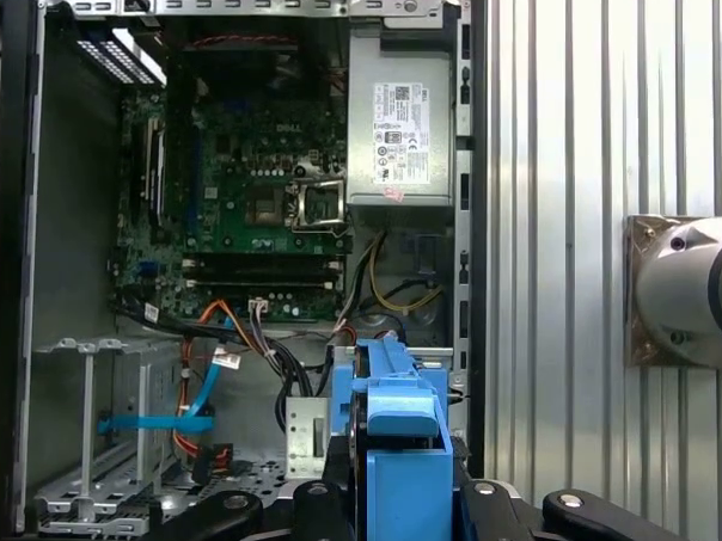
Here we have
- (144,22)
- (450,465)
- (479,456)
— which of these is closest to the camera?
(450,465)

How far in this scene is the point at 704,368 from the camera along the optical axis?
0.492 metres

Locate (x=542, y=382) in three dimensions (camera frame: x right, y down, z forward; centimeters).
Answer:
(19.3, 12.0, 50.2)

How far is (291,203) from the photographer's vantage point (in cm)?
49.5

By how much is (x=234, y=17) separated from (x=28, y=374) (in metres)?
0.304

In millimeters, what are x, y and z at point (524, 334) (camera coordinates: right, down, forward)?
(174, 69, 505)

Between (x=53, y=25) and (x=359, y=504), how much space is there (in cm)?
42.9

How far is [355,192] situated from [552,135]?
282 mm

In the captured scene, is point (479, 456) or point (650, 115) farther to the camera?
point (650, 115)

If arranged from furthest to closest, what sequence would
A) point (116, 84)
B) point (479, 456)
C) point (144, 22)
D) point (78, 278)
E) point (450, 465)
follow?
point (116, 84) > point (78, 278) > point (144, 22) > point (479, 456) > point (450, 465)

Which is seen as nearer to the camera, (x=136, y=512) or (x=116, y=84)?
(x=136, y=512)

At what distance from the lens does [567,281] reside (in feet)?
1.662

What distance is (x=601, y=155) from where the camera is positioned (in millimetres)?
512

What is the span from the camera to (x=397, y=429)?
4.70 inches

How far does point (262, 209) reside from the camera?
49.6 cm

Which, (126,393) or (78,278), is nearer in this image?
(78,278)

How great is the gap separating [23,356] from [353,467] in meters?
0.326

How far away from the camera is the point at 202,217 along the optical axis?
19.59 inches

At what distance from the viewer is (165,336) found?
0.449 meters

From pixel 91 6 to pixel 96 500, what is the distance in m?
0.369

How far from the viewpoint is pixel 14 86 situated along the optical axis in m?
0.349

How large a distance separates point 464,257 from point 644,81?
356mm

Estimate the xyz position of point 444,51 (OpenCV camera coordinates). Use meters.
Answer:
(0.063, -0.165, 0.358)
